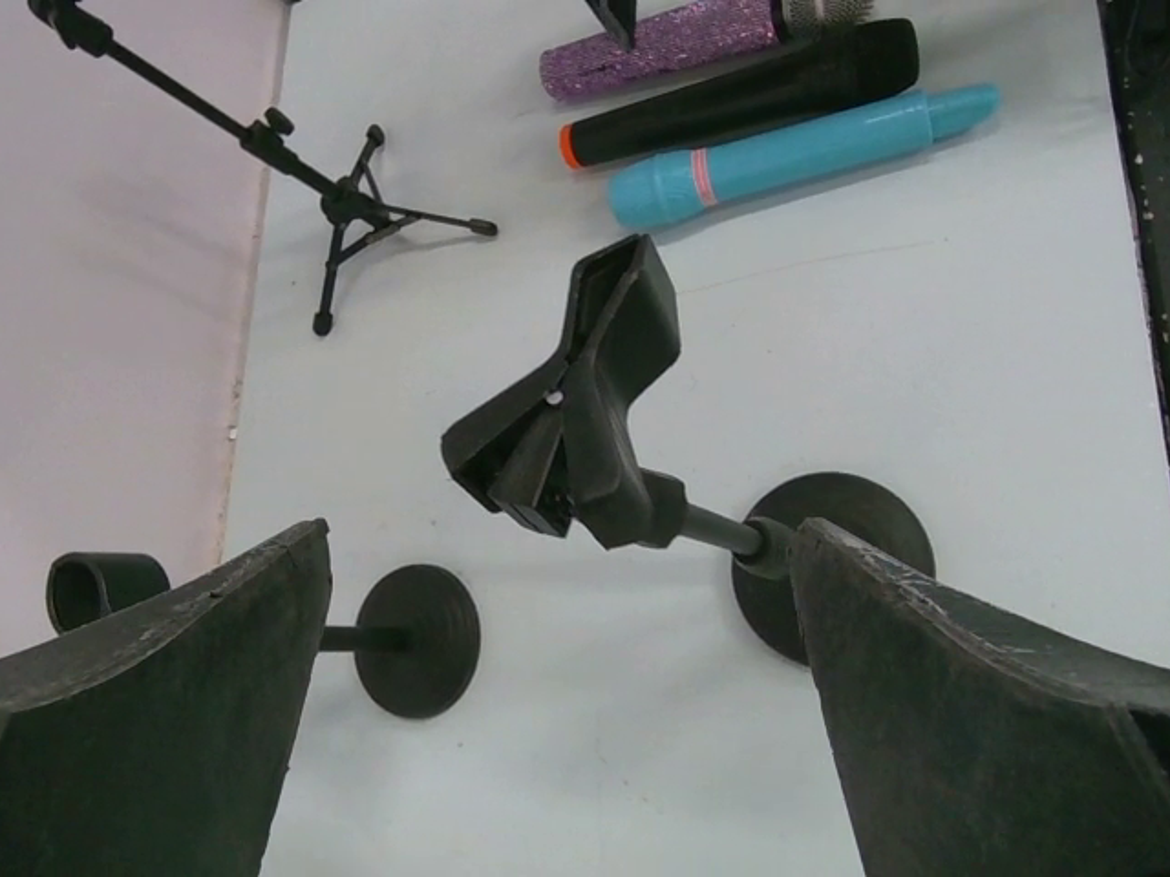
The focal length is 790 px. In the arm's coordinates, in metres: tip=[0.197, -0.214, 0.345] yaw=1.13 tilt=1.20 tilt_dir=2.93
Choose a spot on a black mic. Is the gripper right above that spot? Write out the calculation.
Black mic: at (854, 68)
Going straight down, the gripper lands at: (883, 611)
Offset right in the picture ≈ 0.025 m, ignoring height (the point only appears left of the landing spot because of the viewpoint)
Offset up in the picture ≈ 0.313 m
Picture right, in the arm's axes = (cos(yaw), sin(yaw)) = (cos(1.13), sin(1.13)) = (0.427, 0.904)
Picture up, in the arm's axes = (-sin(yaw), cos(yaw)) = (-0.904, 0.427)
Move = offset right * picture right + offset up * picture up = 0.025 * (0.427, 0.904) + 0.313 * (-0.904, 0.427) = (-0.272, 0.156) m
New position = tip + move = (0.197, -0.214) + (-0.272, 0.156) = (-0.075, -0.058) m
Distance to move = sqrt((-0.272)^2 + 0.156^2) = 0.314 m
Lined up (within 0.02 m)? 0.314 >= 0.02, so no
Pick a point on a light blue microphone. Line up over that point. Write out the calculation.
Light blue microphone: at (688, 181)
Going straight down, the gripper lands at: (883, 611)
Offset right in the picture ≈ -0.083 m
Offset up in the picture ≈ 0.273 m
Picture right, in the arm's axes = (cos(yaw), sin(yaw)) = (cos(1.13), sin(1.13)) = (0.427, 0.904)
Picture up, in the arm's axes = (-sin(yaw), cos(yaw)) = (-0.904, 0.427)
Move = offset right * picture right + offset up * picture up = -0.083 * (0.427, 0.904) + 0.273 * (-0.904, 0.427) = (-0.282, 0.042) m
New position = tip + move = (0.197, -0.214) + (-0.282, 0.042) = (-0.085, -0.172) m
Distance to move = sqrt((-0.282)^2 + 0.042^2) = 0.285 m
Lined up to begin with (within 0.02 m)? 0.285 >= 0.02, so no
